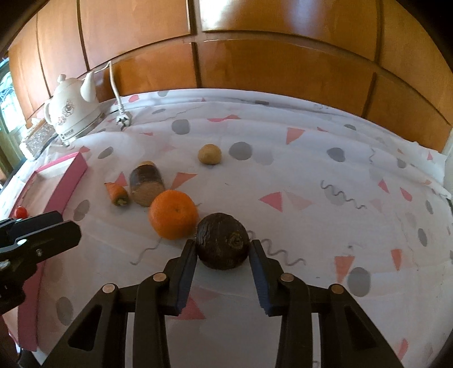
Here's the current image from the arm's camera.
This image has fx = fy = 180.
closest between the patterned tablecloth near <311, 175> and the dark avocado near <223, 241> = dark avocado
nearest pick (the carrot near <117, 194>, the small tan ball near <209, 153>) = carrot
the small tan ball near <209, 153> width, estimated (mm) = 28
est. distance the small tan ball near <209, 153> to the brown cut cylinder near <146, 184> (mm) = 80
